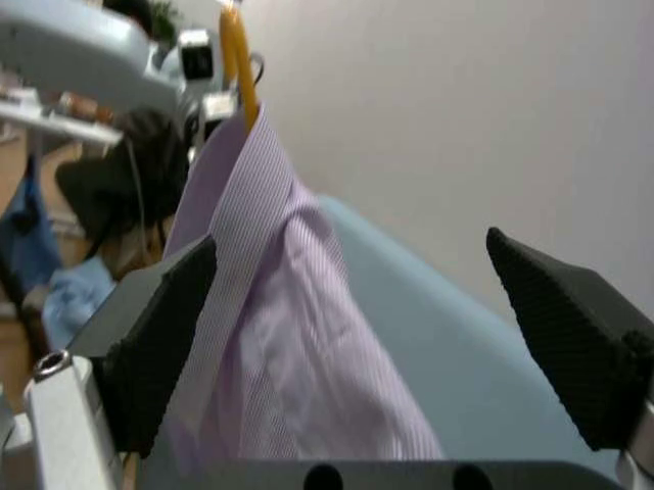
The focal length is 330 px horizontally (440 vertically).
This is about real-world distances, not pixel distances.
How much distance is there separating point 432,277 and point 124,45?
2.671ft

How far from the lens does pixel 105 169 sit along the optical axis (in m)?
1.548

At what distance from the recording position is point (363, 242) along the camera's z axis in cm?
123.2

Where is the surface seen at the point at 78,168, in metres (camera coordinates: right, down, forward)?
(-1.124, -0.265, 1.517)

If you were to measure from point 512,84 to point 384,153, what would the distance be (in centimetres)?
50.8

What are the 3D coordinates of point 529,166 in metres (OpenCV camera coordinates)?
(0.474, -0.136, 0.755)

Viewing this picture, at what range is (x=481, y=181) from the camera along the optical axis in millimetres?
865

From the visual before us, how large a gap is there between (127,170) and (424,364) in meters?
1.476

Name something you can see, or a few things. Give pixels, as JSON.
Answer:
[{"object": "hanger hook", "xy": [237, 61]}, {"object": "shirt", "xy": [276, 358]}]

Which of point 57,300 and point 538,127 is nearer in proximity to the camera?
point 538,127

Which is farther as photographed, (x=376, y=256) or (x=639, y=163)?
(x=376, y=256)

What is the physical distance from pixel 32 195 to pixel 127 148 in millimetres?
449

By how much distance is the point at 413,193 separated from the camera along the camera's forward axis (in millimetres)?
1097

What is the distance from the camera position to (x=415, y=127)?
112.8 centimetres

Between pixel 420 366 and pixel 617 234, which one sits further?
pixel 420 366

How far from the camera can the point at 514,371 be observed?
0.675 meters

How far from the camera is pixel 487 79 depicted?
892mm

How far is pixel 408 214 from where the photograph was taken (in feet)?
3.620
